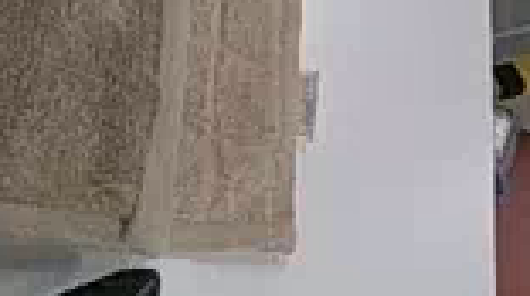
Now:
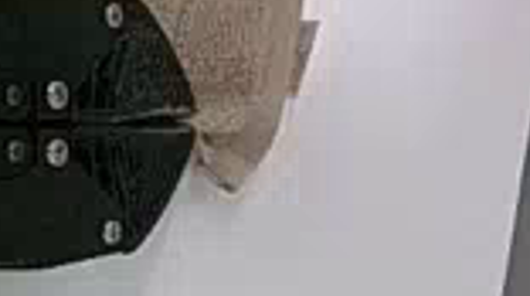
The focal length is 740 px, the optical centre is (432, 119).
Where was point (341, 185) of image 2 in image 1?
[386, 290]
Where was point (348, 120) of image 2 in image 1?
[382, 234]
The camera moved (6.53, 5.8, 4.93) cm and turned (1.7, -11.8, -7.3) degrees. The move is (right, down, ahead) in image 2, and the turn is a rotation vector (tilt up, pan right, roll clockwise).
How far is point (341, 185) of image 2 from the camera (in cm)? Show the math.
Same point in image 1: (386, 290)
Lens distortion: small
Without the rotation = (386, 290) rotated by (-1.7, 11.8, 7.3) degrees = (516, 317)
Parallax in x = 516 − 341 = 175 px
Pixels from centre = 516 − 432 = 84 px
Depth = (focal length × move right − pixels from centre × move ahead) ÷ parallax = (740 × 6.53 − 84 × 4.93) ÷ 175 = (4832.2 − 414.12) ÷ 175 = 4418.08 ÷ 175 = 25.2 cm
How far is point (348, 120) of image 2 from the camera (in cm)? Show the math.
Same point in image 1: (382, 234)
Lens distortion: small
Without the rotation = (382, 234) rotated by (-1.7, 11.8, 7.3) degrees = (519, 260)
Parallax in x = 519 − 348 = 171 px
Pixels from centre = 519 − 432 = 87 px
Depth = (focal length × move right − pixels from centre × move ahead) ÷ parallax = (740 × 6.53 − 87 × 4.93) ÷ 171 = (4832.2 − 428.91) ÷ 171 = 4403.29 ÷ 171 = 25.8 cm
